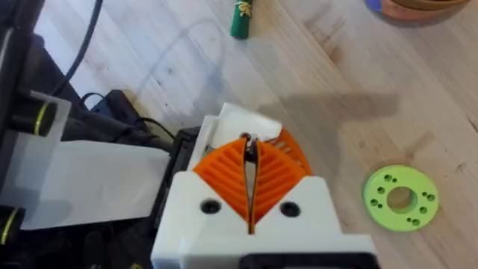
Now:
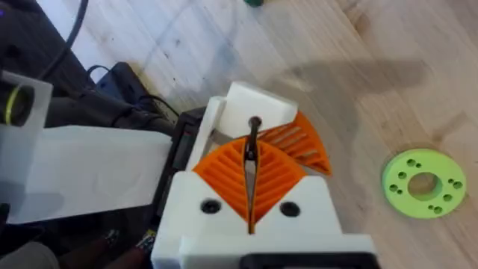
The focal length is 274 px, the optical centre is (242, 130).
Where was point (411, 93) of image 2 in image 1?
[383, 115]
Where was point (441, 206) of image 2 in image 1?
[418, 218]
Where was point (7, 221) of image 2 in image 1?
[21, 227]
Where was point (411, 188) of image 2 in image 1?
[389, 202]
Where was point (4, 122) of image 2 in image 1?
[32, 133]
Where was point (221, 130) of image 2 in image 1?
[214, 145]
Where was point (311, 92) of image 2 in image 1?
[295, 115]
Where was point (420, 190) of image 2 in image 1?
[398, 203]
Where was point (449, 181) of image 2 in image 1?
[423, 194]
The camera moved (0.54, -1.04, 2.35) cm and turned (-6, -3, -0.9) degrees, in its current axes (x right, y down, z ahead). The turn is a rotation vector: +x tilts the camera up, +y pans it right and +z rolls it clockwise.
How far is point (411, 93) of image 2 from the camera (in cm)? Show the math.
In image 1: (383, 115)
Lens distortion: small
With the camera's turn undone = (383, 115) rotated by (6, 3, 0.9) degrees = (404, 88)
Disparity in x = 404 - 411 = -7 px, too small to triangulate
Depth ≈ 33.3 cm
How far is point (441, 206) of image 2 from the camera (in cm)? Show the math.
In image 1: (418, 218)
Lens distortion: small
With the camera's turn undone = (418, 218) rotated by (6, 3, 0.9) degrees = (432, 193)
Disparity in y = 193 - 206 = -13 px
Pixels from centre = 193 - 130 = 63 px
Depth = (focal length · move down - pixels from centre · move ahead) / disparity = (274 · (-1.04) - 63 · 2.35) / (-13) = (-284.96 - 148.05) / (-13) = -433.01 / (-13) = 33.3 cm
